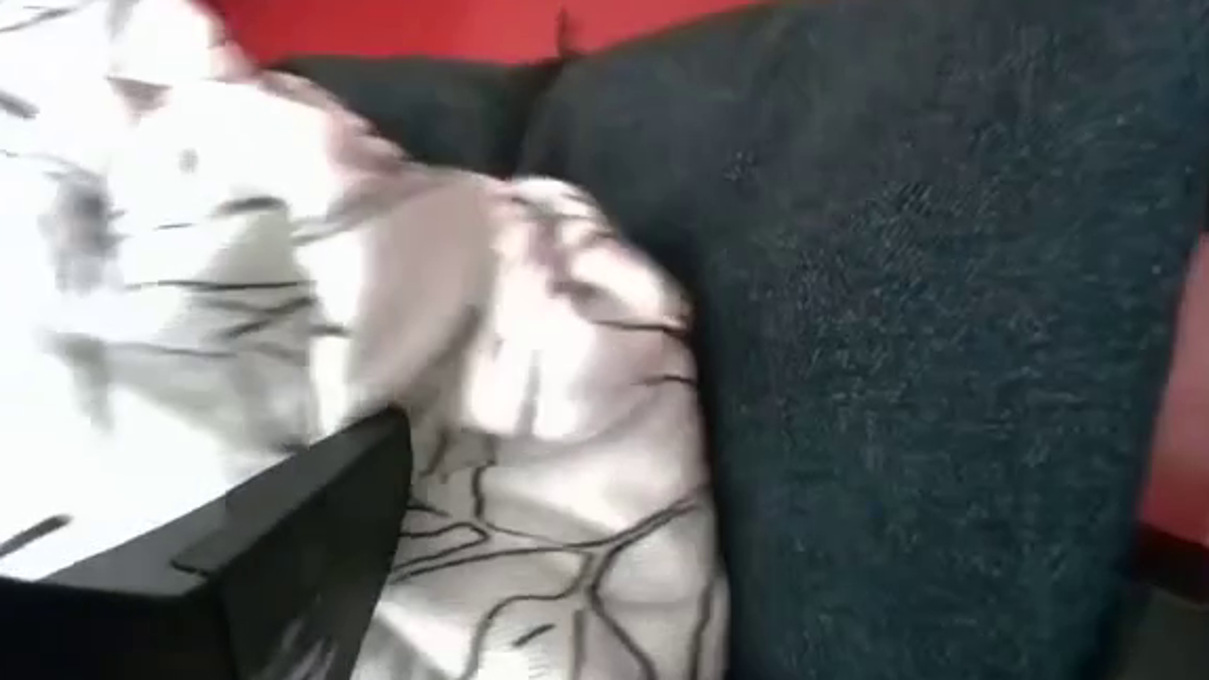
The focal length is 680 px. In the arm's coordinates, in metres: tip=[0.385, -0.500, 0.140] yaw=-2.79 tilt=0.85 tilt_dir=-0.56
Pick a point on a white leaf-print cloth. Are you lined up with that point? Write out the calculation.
White leaf-print cloth: at (83, 222)
Going straight down, the gripper lands at: (635, 443)
Offset right in the picture ≈ -0.070 m
Offset up in the picture ≈ 0.035 m
Picture right, in the arm's axes = (cos(yaw), sin(yaw)) = (cos(-2.79), sin(-2.79)) = (-0.939, -0.344)
Picture up, in the arm's axes = (-sin(yaw), cos(yaw)) = (0.344, -0.939)
Move = offset right × picture right + offset up × picture up = -0.070 × (-0.939, -0.344) + 0.035 × (0.344, -0.939) = (0.078, -0.009) m
Goal = tip + move = (0.385, -0.500) + (0.078, -0.009) = (0.463, -0.509) m
Length of the move = √(0.078² + (-0.009)²) = 0.079 m
Lined up (within 0.02 m)? 0.079 ≥ 0.02, so no
